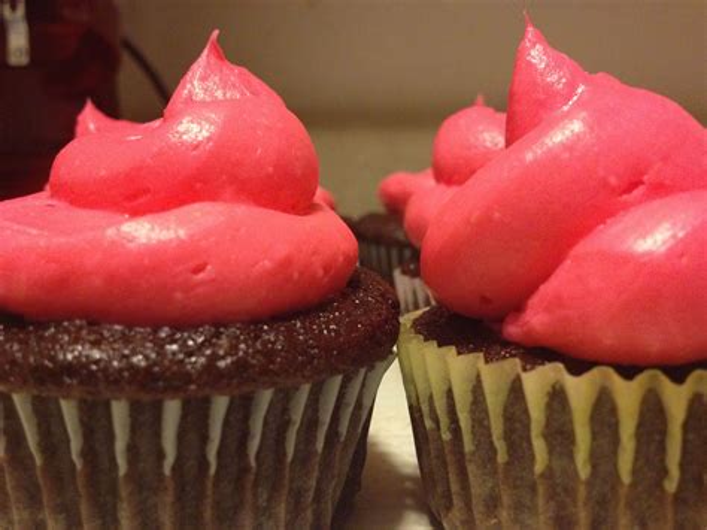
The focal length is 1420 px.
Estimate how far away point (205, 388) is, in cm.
24.4
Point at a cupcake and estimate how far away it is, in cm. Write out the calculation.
Location: (442, 184)
Endpoints: (401, 311), (482, 99)
Apparent size = √((482 - 401)² + (311 - 99)²) = 227 px
True size ≈ 5.7 cm
Depth = focal length · true size / apparent size = 1420 · 5.7 / 227 = 35.7 cm
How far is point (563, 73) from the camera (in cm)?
26.8
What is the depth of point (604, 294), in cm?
24.8
